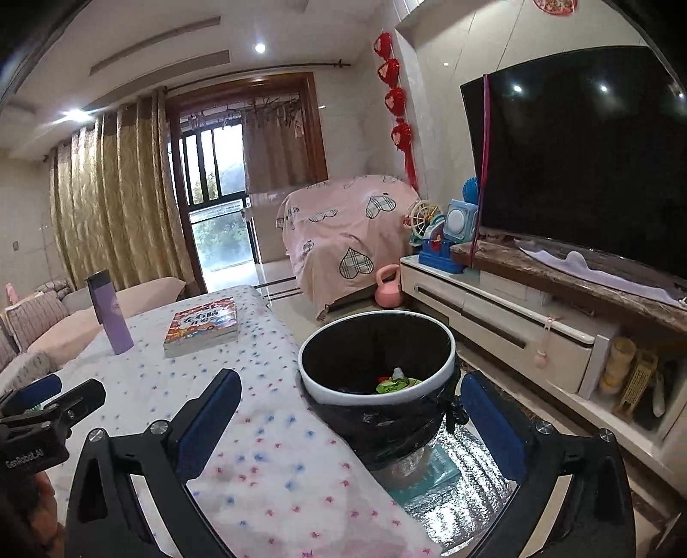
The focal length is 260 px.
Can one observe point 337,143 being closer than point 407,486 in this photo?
No

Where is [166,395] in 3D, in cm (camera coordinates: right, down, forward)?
(-27.7, 15.3, 30.8)

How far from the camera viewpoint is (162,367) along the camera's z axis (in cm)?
38.2

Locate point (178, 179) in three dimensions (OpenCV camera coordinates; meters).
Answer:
(-1.608, -1.087, 1.931)

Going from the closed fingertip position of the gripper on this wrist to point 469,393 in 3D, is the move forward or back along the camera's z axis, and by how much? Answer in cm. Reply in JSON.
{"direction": "back", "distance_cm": 3.4}

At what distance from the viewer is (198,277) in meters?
2.219

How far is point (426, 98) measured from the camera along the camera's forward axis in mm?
1322

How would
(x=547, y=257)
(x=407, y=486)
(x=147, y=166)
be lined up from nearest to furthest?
(x=407, y=486)
(x=547, y=257)
(x=147, y=166)

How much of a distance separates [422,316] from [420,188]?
1.457 m

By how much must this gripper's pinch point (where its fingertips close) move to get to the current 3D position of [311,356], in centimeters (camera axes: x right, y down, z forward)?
(-5.4, 5.0, 22.8)

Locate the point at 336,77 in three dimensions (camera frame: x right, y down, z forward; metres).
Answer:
(-0.130, -2.189, 2.001)

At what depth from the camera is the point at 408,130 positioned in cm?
143.7

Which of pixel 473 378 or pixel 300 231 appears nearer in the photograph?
pixel 473 378

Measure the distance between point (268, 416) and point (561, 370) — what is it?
829 millimetres

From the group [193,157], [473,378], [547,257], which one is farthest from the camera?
[193,157]

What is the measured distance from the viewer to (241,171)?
129.96 inches

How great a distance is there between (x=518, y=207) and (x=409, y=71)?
120.2 cm

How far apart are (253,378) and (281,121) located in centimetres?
342.5

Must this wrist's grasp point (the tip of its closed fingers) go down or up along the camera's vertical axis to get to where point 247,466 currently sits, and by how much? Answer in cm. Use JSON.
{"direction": "down", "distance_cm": 13.0}

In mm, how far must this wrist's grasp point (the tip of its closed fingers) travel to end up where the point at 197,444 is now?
83

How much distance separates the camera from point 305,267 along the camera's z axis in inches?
62.71

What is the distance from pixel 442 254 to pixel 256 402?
112.1cm

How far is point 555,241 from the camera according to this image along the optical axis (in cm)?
73.9

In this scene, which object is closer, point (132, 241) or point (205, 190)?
point (132, 241)

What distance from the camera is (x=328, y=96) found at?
2063 mm

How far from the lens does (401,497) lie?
0.326 meters

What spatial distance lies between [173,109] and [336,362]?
287.3cm
